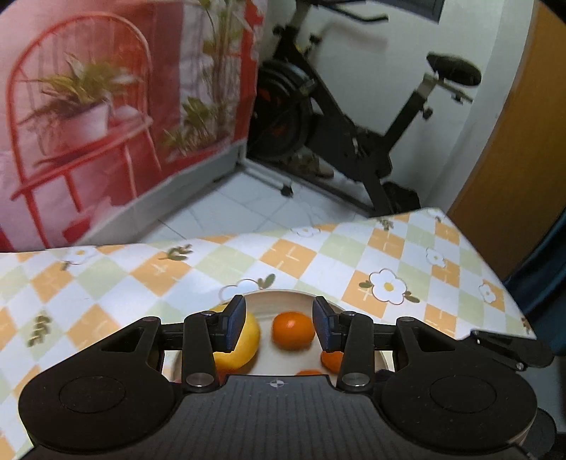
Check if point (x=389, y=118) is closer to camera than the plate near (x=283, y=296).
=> no
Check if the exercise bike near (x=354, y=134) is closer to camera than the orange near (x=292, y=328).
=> no
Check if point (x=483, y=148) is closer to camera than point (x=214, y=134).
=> yes
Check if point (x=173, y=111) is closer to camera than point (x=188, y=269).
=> no
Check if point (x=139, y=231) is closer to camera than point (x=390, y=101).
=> yes
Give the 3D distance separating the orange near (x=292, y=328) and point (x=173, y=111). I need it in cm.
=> 76.9
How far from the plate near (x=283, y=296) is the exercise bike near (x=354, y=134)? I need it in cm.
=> 83.7
